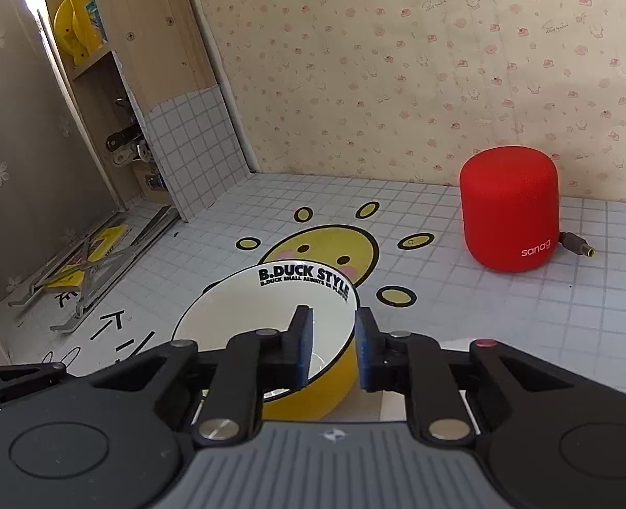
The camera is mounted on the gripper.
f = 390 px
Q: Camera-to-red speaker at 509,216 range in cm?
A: 24.5 cm
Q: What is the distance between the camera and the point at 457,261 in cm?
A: 30.8 cm
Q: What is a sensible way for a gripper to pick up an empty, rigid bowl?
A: Pinch the rim gently
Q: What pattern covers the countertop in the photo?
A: It has a grid of square tile-like lines, with cartoon designs printed on it.
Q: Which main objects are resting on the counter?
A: A bowl, a red cylindrical device and some metal tools or rods
